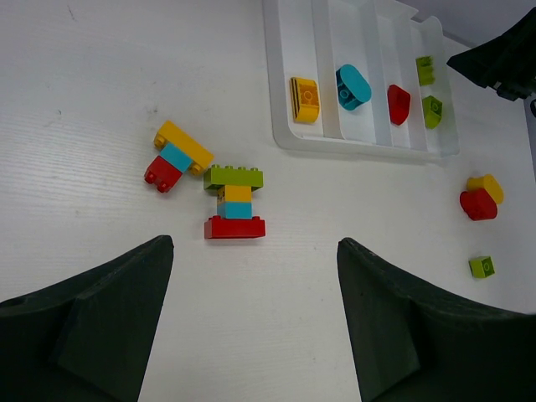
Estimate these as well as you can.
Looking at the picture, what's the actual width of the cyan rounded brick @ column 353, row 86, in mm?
44 millimeters
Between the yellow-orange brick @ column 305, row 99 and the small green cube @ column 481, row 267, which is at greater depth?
the small green cube
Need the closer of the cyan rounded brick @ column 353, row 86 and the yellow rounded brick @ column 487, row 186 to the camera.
the cyan rounded brick
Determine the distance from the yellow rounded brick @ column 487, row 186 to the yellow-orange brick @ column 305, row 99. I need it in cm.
38.9 centimeters
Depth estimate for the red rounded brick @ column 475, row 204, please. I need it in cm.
57.1 centimeters
